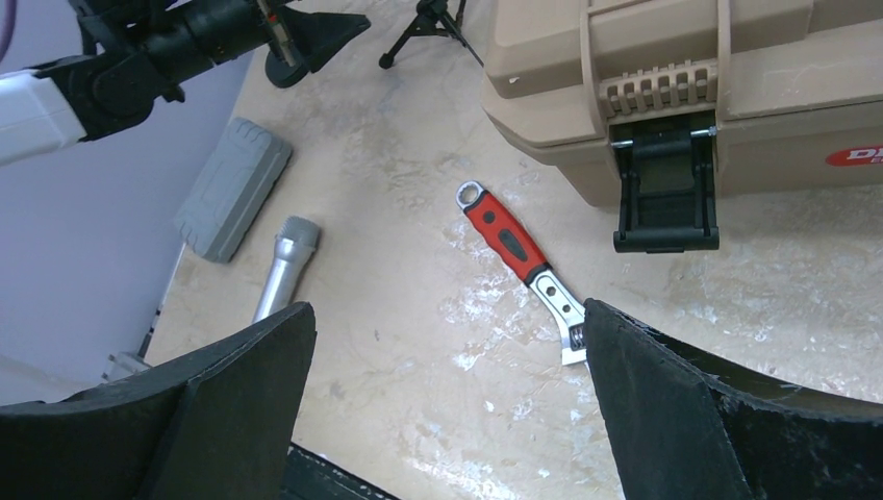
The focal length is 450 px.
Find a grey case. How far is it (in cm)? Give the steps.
Location: (247, 161)
Opposite edges: (194, 252), (265, 130)
Apparent size = sqrt((265 - 194)**2 + (252 - 130)**2) = 141 px
Actual size ~ 19.7 cm
Depth = focal length * actual size / apparent size = 450 * 19.7 / 141 = 62.9 cm
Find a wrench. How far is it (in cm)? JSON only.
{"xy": [498, 226], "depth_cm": 43.6}
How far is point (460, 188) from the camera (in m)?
0.480
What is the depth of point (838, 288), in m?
0.308
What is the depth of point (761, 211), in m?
0.343
